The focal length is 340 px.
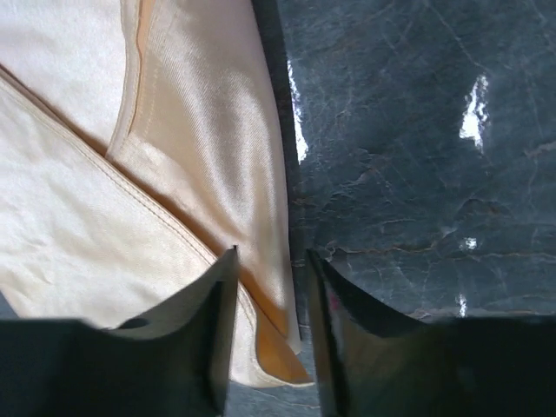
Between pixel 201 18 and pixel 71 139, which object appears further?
pixel 71 139

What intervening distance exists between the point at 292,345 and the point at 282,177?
0.305 ft

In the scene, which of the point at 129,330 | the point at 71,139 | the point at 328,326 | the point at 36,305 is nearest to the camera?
the point at 129,330

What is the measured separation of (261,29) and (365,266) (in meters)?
0.103

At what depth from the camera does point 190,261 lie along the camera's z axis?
0.173 m

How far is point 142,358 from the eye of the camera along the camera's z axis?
0.047 m

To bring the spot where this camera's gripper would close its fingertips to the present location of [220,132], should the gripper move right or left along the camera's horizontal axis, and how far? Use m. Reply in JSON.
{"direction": "left", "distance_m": 0.020}

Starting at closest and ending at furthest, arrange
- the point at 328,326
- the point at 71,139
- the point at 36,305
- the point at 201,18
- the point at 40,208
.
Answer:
1. the point at 328,326
2. the point at 201,18
3. the point at 71,139
4. the point at 40,208
5. the point at 36,305

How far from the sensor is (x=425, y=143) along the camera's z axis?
116mm

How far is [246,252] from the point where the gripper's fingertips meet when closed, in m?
0.015

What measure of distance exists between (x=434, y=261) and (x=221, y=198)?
92mm

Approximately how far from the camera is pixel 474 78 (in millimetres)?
102

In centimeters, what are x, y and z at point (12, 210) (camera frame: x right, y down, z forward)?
(-17.4, 0.1, 22.2)

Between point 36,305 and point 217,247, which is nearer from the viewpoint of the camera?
point 217,247

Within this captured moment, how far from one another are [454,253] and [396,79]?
0.069 m

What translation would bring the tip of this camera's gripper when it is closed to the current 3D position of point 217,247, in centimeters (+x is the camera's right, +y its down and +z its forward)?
(-2.7, -0.2, 1.7)

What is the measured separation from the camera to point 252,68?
0.383 feet

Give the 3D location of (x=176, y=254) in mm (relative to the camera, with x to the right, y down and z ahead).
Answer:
(-51, 23, 175)

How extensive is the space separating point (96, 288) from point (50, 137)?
9.7cm

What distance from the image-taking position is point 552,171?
0.347 ft

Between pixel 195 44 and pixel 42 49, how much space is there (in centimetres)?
9.3

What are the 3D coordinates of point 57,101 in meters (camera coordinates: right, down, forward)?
(-0.111, -0.055, 0.170)

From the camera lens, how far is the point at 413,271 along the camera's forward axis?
0.141 m

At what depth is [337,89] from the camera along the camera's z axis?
0.389 feet

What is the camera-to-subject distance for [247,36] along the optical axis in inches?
4.49

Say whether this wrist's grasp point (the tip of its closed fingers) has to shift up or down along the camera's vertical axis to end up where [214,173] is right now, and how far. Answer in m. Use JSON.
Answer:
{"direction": "up", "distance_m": 0.036}
